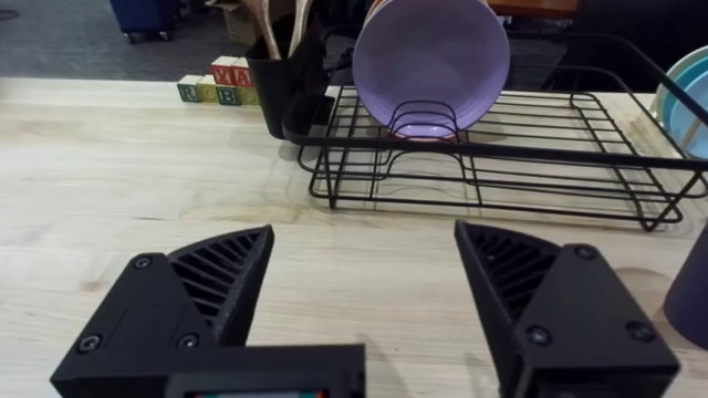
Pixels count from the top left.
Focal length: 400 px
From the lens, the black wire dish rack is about 33.0 cm away.
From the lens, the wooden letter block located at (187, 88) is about 59.7 cm away.
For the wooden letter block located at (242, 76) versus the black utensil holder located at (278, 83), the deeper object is the wooden letter block.
